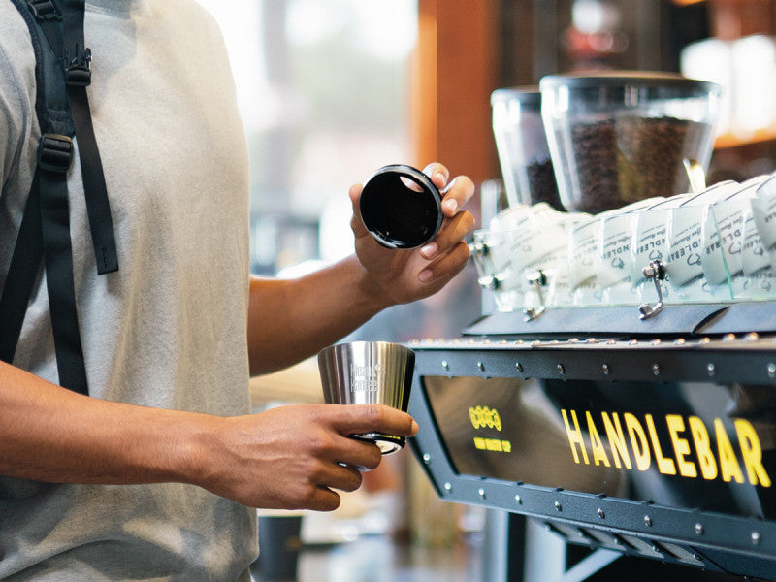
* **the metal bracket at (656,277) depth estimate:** 1.29 m.
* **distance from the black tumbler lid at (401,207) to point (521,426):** 0.23 m.
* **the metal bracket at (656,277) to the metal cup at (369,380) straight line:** 0.26 m.
